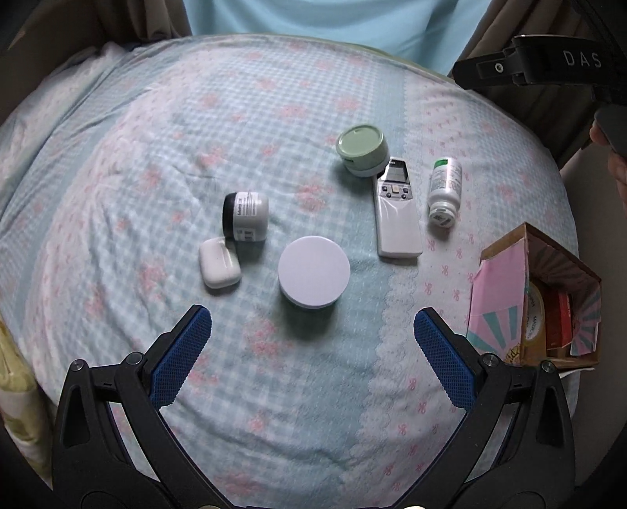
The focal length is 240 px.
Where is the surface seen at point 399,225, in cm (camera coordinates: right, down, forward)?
(10.8, -1.9, 29.2)

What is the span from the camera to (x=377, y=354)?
9.54 inches

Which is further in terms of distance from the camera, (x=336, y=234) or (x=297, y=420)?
(x=336, y=234)

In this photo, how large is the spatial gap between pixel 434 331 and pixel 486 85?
130 mm

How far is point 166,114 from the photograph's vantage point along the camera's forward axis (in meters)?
0.36

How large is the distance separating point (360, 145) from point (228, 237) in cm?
20.2

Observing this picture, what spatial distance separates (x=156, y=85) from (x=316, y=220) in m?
0.53

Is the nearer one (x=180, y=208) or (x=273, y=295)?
(x=273, y=295)

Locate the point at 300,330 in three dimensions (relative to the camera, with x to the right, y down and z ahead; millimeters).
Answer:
(-15, 97, 246)

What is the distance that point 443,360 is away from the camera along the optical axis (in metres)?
0.07

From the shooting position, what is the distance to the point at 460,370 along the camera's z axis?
61mm

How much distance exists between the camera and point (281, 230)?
291mm

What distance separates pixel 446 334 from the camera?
0.262 ft

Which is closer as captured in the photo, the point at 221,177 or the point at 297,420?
the point at 297,420

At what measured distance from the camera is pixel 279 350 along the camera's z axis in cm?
23.5

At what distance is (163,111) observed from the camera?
0.36 metres

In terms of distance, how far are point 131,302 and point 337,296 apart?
0.816 ft

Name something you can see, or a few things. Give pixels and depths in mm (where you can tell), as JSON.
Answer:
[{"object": "white earbud case", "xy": [218, 262], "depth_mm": 249}, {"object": "green-lidded jar", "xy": [363, 151], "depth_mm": 291}, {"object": "white pill bottle", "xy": [445, 192], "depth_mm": 290}, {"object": "cardboard box", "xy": [506, 298], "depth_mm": 210}, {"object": "tape roll", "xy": [535, 317]}, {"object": "white remote", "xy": [397, 210], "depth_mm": 300}]
